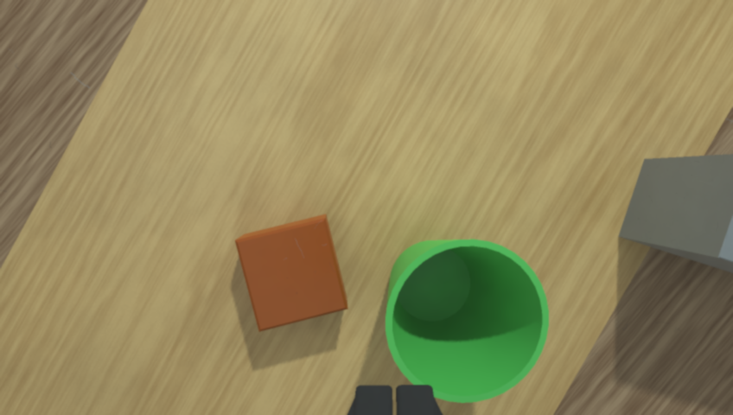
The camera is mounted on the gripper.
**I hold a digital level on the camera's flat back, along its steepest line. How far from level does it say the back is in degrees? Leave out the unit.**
5

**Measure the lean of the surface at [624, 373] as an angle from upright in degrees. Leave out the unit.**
90

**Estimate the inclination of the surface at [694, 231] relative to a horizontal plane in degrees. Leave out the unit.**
90

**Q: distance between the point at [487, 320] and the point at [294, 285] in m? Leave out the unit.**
0.10

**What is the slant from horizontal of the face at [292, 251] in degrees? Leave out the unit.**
0

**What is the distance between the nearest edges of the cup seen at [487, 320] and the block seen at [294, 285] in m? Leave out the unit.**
0.02

